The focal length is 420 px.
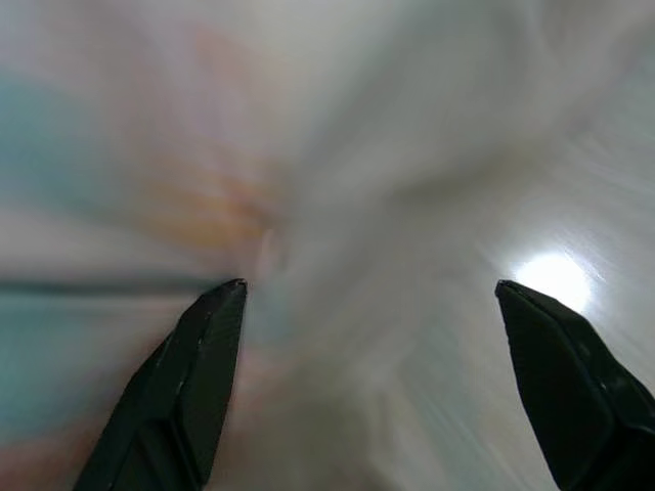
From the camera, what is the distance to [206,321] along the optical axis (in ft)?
0.278

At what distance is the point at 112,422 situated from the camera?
6.7cm

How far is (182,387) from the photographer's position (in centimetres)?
7.1

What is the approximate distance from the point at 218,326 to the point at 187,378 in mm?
17

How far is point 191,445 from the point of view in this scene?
0.073 m

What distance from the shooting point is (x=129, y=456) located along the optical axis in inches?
2.51

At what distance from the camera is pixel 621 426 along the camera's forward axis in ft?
0.218

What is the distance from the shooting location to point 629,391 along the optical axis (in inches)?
2.76

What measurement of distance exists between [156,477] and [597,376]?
78 mm

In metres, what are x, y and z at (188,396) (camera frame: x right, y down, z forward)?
(-0.024, 0.027, 0.073)

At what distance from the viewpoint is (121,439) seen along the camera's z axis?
0.064 metres

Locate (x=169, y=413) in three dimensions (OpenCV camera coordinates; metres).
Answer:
(-0.026, 0.028, 0.068)

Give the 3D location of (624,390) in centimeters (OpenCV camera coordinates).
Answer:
(5.0, 2.6, 7.0)

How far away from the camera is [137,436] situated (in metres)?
0.065
